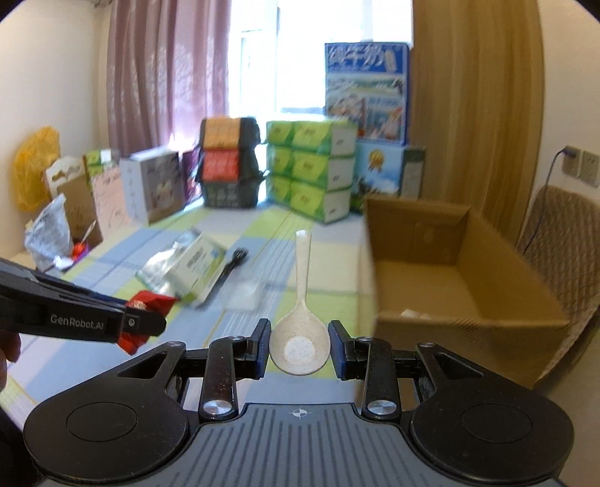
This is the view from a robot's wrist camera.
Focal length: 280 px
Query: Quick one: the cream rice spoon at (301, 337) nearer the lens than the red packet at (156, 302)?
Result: Yep.
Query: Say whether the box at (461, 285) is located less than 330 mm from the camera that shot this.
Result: Nope.
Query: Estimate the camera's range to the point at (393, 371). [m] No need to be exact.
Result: It's roughly 0.07 m from the lens.
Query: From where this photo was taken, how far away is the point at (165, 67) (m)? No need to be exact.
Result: Roughly 1.33 m from the viewpoint.
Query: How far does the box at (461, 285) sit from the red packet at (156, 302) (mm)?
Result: Straight line: 490 mm.
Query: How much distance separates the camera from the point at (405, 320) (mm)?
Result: It's roughly 198 mm from the lens.
